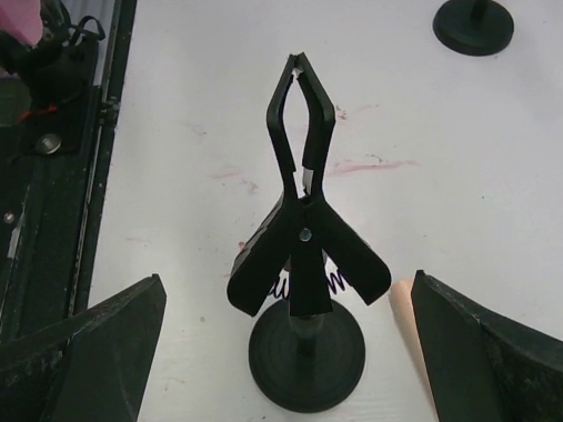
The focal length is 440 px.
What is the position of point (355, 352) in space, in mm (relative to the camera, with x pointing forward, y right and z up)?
(396, 69, -131)

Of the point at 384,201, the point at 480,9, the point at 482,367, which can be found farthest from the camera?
the point at 480,9

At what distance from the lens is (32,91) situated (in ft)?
1.810

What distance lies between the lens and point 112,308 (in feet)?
0.376

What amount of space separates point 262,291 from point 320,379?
0.284 meters

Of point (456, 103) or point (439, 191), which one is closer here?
point (439, 191)

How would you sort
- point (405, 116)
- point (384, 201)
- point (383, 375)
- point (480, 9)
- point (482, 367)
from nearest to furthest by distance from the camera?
1. point (482, 367)
2. point (383, 375)
3. point (384, 201)
4. point (405, 116)
5. point (480, 9)

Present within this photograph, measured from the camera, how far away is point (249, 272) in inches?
5.21

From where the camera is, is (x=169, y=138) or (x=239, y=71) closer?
(x=169, y=138)

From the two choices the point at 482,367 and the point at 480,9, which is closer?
the point at 482,367

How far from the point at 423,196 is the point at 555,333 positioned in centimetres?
19.2

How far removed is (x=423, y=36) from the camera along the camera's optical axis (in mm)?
611

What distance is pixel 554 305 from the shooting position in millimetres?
415

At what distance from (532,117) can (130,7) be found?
590 millimetres

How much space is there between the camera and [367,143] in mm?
525

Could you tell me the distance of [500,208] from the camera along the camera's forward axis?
472 millimetres

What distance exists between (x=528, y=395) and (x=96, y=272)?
459mm

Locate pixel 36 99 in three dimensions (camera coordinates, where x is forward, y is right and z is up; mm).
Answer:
(563, -306, 139)

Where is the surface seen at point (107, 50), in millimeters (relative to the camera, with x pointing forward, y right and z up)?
(629, -243, 224)

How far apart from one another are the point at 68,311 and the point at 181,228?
14.0cm

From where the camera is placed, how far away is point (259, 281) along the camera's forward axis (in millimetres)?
133

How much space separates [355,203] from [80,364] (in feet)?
1.354

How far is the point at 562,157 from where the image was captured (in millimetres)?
501
